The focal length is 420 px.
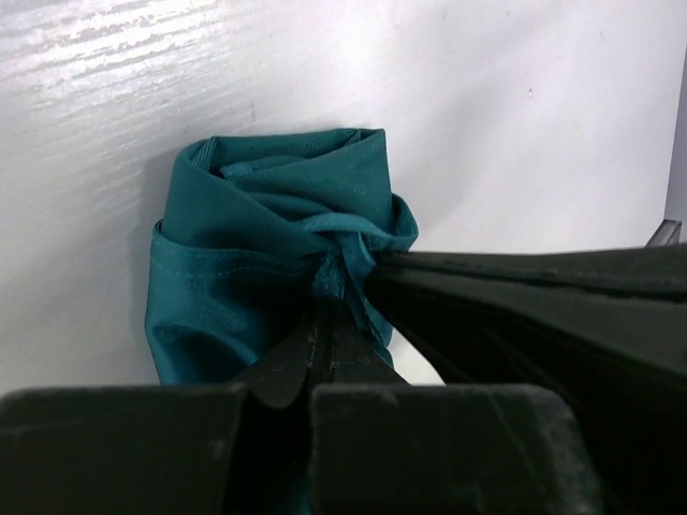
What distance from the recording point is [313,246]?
0.119m

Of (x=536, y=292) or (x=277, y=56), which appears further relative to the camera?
(x=277, y=56)

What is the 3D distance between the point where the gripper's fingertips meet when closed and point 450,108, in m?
0.104

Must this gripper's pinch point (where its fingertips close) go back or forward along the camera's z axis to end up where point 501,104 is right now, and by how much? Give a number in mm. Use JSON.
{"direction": "forward", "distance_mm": 59}

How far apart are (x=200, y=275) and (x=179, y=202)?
0.063 ft

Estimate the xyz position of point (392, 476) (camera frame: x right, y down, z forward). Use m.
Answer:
(0.003, 0.015, 0.029)

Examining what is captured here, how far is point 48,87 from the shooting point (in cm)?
9.1

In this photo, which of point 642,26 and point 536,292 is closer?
point 536,292

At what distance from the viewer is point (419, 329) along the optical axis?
113mm

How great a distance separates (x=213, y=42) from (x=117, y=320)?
0.258ft

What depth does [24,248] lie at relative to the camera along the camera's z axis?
9.5 cm

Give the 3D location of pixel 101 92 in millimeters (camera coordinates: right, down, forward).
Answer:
(-57, -40, 97)

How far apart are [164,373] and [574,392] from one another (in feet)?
0.336

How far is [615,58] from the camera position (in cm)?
28.7

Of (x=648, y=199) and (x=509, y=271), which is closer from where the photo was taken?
(x=509, y=271)

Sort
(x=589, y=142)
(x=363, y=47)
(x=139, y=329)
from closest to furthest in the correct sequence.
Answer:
1. (x=139, y=329)
2. (x=363, y=47)
3. (x=589, y=142)

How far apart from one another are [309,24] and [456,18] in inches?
3.02

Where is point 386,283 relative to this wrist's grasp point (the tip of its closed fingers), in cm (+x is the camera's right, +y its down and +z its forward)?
(1.7, -1.1, -3.7)

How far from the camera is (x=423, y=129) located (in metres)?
0.174

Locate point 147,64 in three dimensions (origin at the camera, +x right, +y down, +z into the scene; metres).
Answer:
(-0.049, -0.049, 0.102)

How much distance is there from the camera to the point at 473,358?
4.10 inches

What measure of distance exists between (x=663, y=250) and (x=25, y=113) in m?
0.139

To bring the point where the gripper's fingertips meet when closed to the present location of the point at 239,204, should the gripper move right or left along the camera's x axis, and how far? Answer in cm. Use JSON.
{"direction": "left", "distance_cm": 2.2}

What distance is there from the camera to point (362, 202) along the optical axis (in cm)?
13.4

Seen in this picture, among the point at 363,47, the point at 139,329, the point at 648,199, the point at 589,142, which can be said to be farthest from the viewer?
the point at 648,199

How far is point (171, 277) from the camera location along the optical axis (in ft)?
0.355
